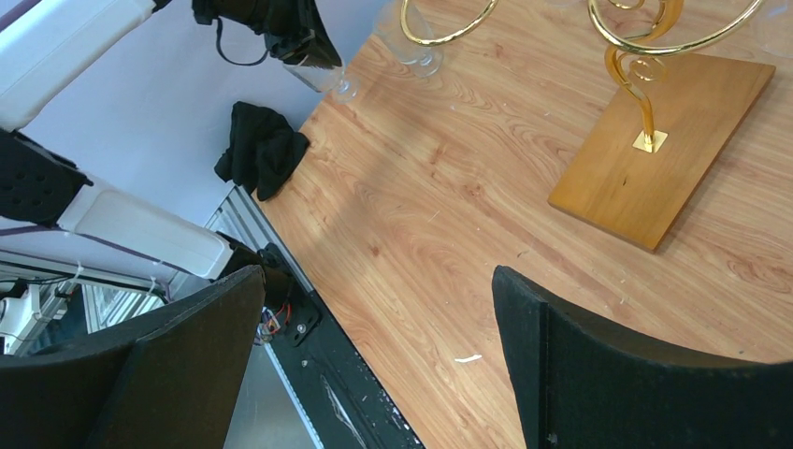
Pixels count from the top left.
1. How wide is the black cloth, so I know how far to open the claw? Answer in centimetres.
13.4
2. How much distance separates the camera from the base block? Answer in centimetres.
42.1
